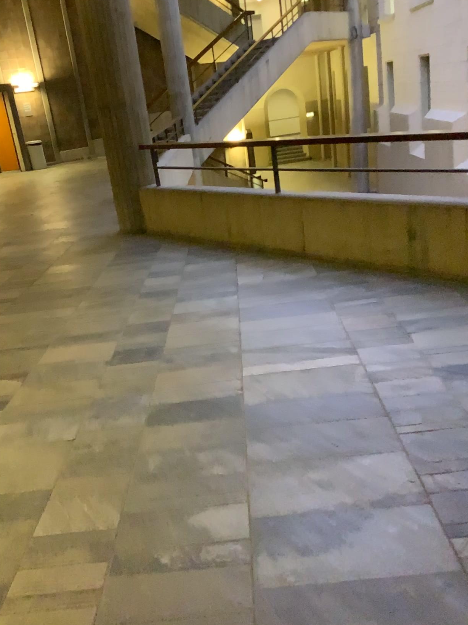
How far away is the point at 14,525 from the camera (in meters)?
2.18

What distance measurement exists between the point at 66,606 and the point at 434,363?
6.39ft

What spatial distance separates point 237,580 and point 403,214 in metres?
3.00

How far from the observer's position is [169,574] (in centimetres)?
186

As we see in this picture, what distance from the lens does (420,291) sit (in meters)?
3.91

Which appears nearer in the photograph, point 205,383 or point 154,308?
point 205,383

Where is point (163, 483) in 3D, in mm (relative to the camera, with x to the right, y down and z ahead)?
(-268, 645, 2310)

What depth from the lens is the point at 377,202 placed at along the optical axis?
433cm

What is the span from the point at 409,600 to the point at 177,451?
43.3 inches

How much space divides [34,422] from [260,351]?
1212 mm

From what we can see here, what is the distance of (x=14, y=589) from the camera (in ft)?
6.17

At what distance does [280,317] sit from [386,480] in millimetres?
1686

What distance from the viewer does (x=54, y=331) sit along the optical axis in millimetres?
4002

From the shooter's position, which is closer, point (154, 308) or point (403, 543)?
point (403, 543)

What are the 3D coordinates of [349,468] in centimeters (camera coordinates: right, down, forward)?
(42, 57, 226)

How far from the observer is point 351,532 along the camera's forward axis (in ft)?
6.42

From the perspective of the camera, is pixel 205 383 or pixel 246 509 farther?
pixel 205 383

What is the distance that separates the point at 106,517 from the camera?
216cm

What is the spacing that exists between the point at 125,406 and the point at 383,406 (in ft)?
3.92

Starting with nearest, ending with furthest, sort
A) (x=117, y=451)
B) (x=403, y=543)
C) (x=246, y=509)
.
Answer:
1. (x=403, y=543)
2. (x=246, y=509)
3. (x=117, y=451)

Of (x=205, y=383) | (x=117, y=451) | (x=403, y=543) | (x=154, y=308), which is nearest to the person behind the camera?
(x=403, y=543)

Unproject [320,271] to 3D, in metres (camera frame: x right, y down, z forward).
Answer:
(0.66, -0.31, 4.63)

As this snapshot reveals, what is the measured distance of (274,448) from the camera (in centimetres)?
243
